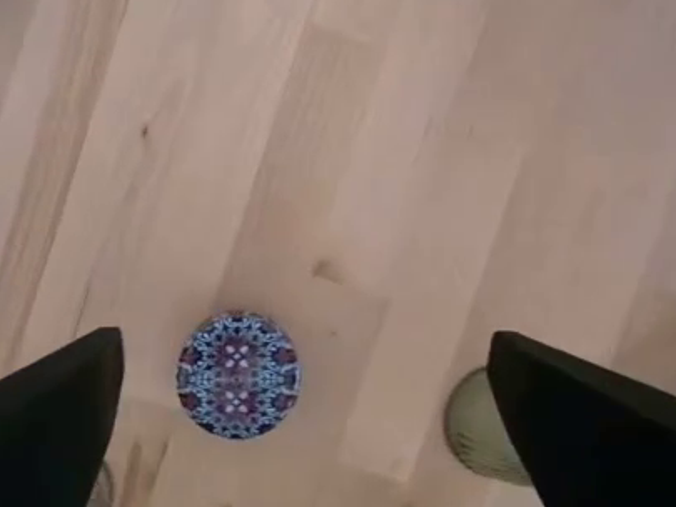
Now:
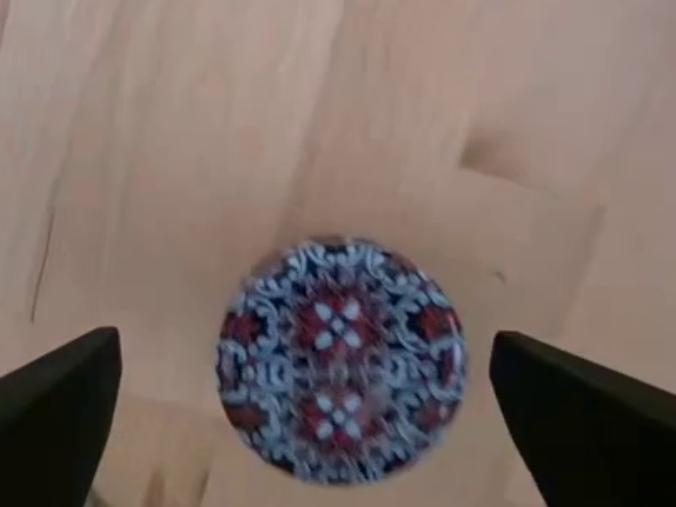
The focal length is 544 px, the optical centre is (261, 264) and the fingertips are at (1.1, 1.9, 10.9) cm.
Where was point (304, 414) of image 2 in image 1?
[219, 400]
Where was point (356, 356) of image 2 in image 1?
[245, 371]
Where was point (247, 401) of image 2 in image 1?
[191, 393]
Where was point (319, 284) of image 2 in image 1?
[228, 336]
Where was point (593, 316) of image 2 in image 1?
[384, 357]
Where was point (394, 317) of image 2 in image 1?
[264, 353]
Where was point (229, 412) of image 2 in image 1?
[181, 399]
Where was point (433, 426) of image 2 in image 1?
[283, 408]
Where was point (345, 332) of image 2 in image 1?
[240, 360]
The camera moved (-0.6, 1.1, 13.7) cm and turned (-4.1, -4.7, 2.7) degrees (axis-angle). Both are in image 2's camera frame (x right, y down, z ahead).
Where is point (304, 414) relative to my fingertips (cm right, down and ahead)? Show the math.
Match in image 1: (219, 400)
Lens distortion: small
Corrected for the turn = (219, 400) rotated by (4.1, 4.7, -2.7) degrees = (269, 360)
Parallax in y = 360 - 414 = -54 px
Pixels from centre = 360 - 264 = 96 px
Depth = (focal length * move down - pixels from centre * move ahead) / parallax = (544 * 1.1 - 96 * 13.7) / (-54) = (598.4 - 1315.2) / (-54) = -716.8 / (-54) = 13.3 cm
Right of the camera = (x - centre x) * depth / focal length = (304 - 261) * 13.3 / 544 = 1.1 cm
Down from the camera = (y - centre y) * depth / focal length = (414 - 264) * 13.3 / 544 = 3.7 cm
Offset = (right, down, depth) - fingertips = (1.1, 3.7, 13.3) - (1.1, 1.9, 10.9) = (0.0, 1.8, 2.4) cm
If I closed now, would that point be between the fingertips? no
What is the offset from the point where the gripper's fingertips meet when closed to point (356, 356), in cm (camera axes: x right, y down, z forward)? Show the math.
Match in image 1: (245, 371)
Lens distortion: small
Corrected for the turn = (245, 371) rotated by (4.1, 4.7, -2.7) degrees = (294, 331)
Parallax in x = 294 - 356 = -62 px
Pixels from centre = 294 - 261 = 33 px
Depth = (focal length * move right - pixels from centre * move ahead) / parallax = (544 * (-0.6) - 33 * 13.7) / (-62) = (-326.4 - 452.1) / (-62) = -778.5 / (-62) = 12.6 cm
Right of the camera = (x - centre x) * depth / focal length = (356 - 261) * 12.6 / 544 = 2.2 cm
Down from the camera = (y - centre y) * depth / focal length = (356 - 264) * 12.6 / 544 = 2.1 cm
Offset = (right, down, depth) - fingertips = (2.2, 2.1, 12.6) - (1.1, 1.9, 10.9) = (1.1, 0.2, 1.7) cm
If I closed now, would that point be between the fingertips? maybe
